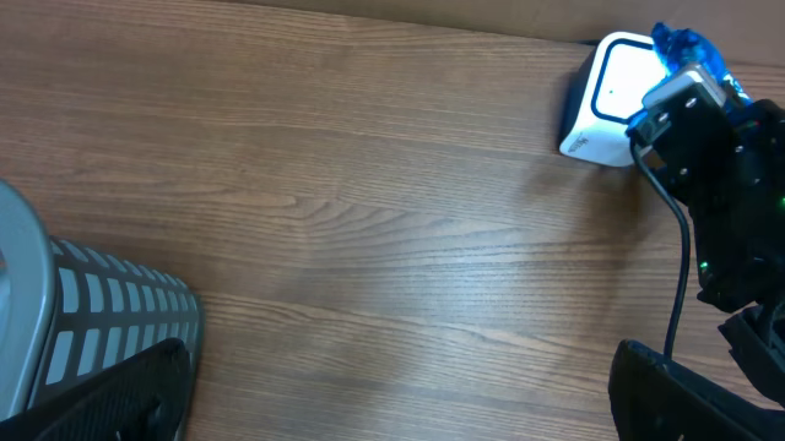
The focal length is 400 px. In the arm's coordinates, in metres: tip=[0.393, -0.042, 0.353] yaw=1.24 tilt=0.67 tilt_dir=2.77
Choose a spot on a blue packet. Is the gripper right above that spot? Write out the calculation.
Blue packet: at (681, 49)
Going straight down, the gripper lands at: (382, 320)
Gap right in the picture ≈ 0.236 m
Gap up in the picture ≈ 0.218 m
Picture right, in the arm's axes = (cos(yaw), sin(yaw)) = (cos(1.24), sin(1.24)) = (0.325, 0.946)
Picture up, in the arm's axes = (-sin(yaw), cos(yaw)) = (-0.946, 0.325)
Move = gap right · picture right + gap up · picture up = 0.236 · (0.325, 0.946) + 0.218 · (-0.946, 0.325) = (-0.130, 0.294) m
Goal = tip + move = (0.393, -0.042) + (-0.130, 0.294) = (0.263, 0.252) m
Length of the move = √((-0.130)² + 0.294²) = 0.321 m
Lined up (within 0.02 m)? 0.321 ≥ 0.02, so no
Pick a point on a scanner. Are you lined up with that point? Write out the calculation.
Scanner: at (608, 104)
Going straight down, the gripper lands at: (382, 320)
Gap right in the picture ≈ 0.239 m
Gap up in the picture ≈ 0.229 m
Picture right, in the arm's axes = (cos(yaw), sin(yaw)) = (cos(1.24), sin(1.24)) = (0.325, 0.946)
Picture up, in the arm's axes = (-sin(yaw), cos(yaw)) = (-0.946, 0.325)
Move = gap right · picture right + gap up · picture up = 0.239 · (0.325, 0.946) + 0.229 · (-0.946, 0.325) = (-0.139, 0.301) m
Goal = tip + move = (0.393, -0.042) + (-0.139, 0.301) = (0.254, 0.259) m
Length of the move = √((-0.139)² + 0.301²) = 0.332 m
Lined up (within 0.02 m)? 0.332 ≥ 0.02, so no
